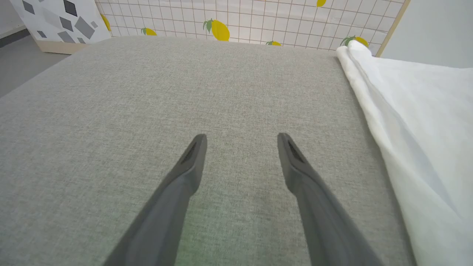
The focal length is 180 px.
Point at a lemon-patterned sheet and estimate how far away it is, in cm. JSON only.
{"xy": [309, 24], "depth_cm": 71.0}
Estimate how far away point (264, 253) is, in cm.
10.1
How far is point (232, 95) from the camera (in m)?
0.20
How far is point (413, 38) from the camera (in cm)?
80.3
